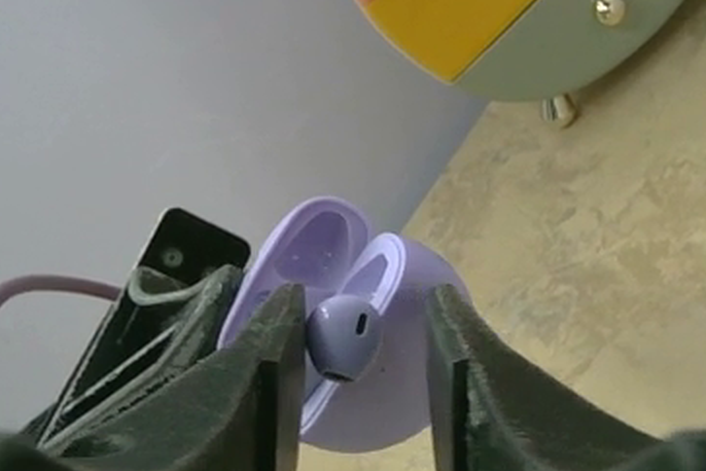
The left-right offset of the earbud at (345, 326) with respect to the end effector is 4 mm to the left.
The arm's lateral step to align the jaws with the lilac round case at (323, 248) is 10 mm to the left.
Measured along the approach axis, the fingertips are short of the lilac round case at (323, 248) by 20 mm.
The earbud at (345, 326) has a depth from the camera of 142 mm.
